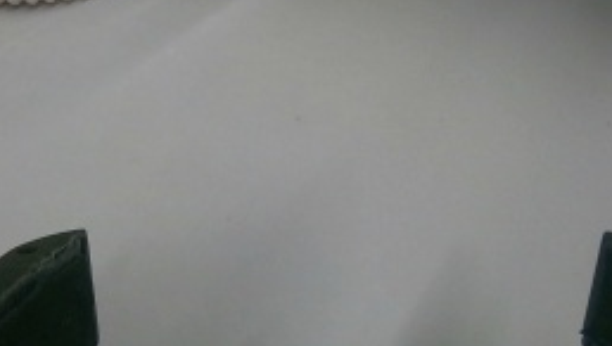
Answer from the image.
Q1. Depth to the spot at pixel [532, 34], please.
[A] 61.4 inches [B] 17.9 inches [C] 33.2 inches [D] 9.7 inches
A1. [D]

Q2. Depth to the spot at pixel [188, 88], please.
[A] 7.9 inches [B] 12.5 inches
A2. [A]

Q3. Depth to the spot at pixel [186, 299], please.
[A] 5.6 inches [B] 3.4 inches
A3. [A]

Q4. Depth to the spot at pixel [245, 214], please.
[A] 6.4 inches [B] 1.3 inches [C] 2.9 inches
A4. [A]

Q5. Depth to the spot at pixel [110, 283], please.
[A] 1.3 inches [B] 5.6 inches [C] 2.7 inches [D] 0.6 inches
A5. [B]

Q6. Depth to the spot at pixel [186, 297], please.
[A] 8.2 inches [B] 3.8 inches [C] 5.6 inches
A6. [C]

